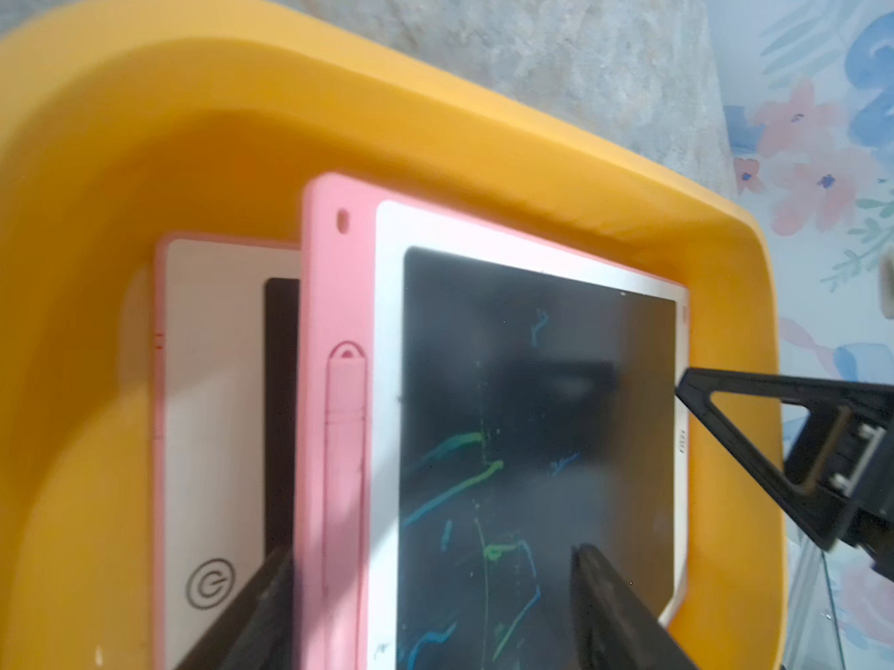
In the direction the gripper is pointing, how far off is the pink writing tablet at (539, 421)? About 5.5 cm.
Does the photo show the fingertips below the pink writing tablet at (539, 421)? Yes.
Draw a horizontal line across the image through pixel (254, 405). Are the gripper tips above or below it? Below.
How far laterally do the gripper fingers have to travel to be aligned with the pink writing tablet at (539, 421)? 3.3 cm right.
